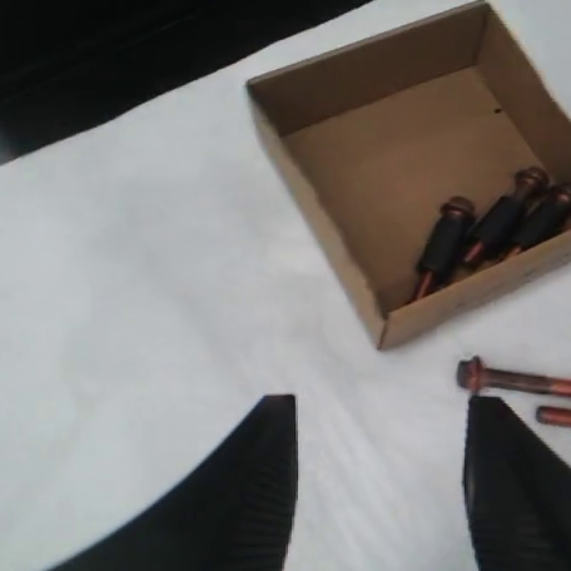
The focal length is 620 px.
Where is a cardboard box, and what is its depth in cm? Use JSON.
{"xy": [428, 112], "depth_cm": 37.9}
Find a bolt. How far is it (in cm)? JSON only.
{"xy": [475, 376], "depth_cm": 30.4}
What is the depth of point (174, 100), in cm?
36.9
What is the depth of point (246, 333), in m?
0.319
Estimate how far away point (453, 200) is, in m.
0.343
